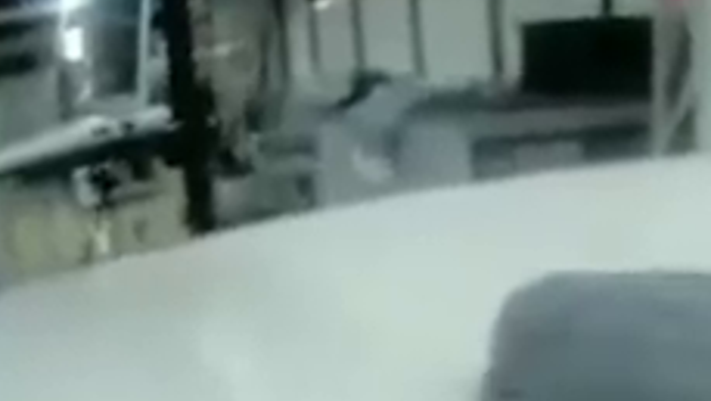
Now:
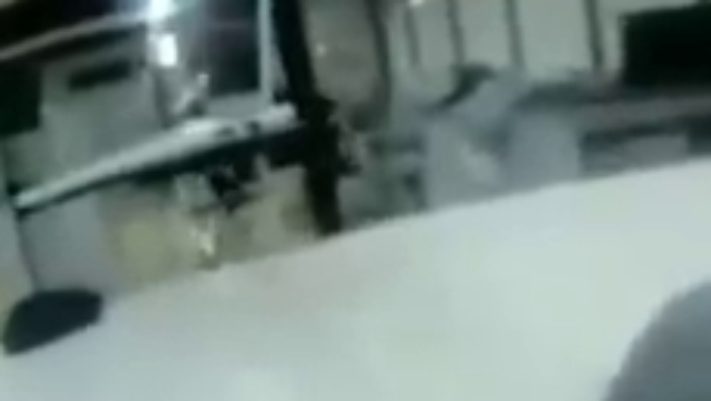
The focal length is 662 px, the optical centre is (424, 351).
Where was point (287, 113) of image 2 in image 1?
[162, 114]
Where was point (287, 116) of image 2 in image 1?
[162, 117]
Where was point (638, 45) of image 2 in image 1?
[535, 54]
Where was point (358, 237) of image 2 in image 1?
[240, 235]
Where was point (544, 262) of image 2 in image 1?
[413, 263]
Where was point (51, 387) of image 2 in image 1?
out of view
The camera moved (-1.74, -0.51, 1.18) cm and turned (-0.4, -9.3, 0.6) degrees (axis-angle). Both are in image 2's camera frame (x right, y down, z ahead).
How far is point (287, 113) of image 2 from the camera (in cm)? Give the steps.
In image 1: (162, 114)
Lens distortion: too large to triangulate
Depth by eye ≈ 54.5 cm
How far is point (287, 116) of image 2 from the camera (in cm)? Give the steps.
In image 1: (162, 117)
Lens distortion: too large to triangulate
Depth by eye ≈ 54.6 cm
